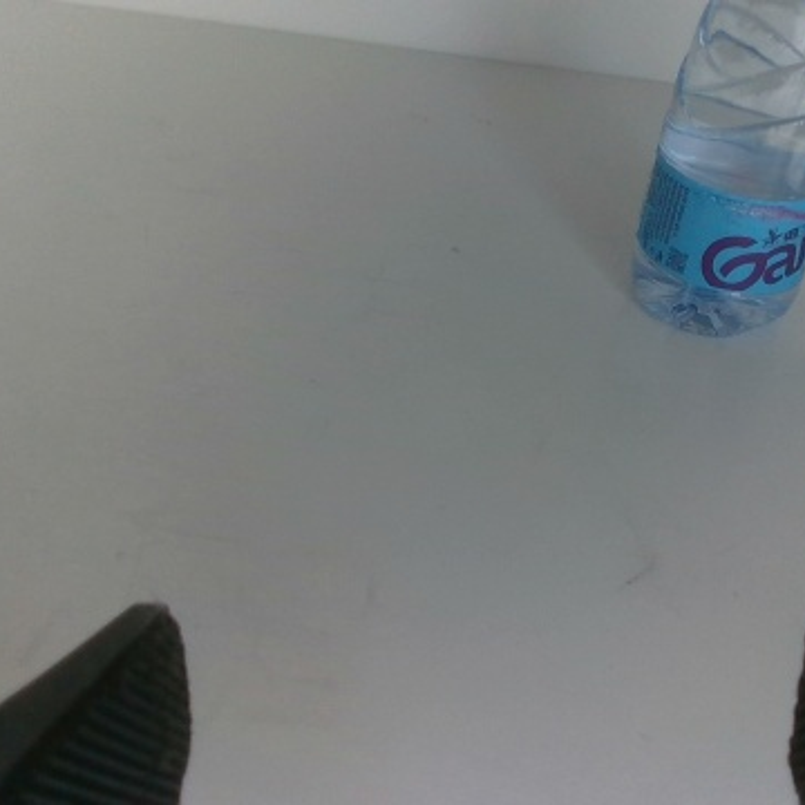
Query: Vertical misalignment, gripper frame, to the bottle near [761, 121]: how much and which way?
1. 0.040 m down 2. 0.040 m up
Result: 2
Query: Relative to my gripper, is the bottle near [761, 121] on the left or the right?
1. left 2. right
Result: 2
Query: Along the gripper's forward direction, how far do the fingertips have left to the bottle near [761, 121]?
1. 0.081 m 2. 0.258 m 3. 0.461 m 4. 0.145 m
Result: 2
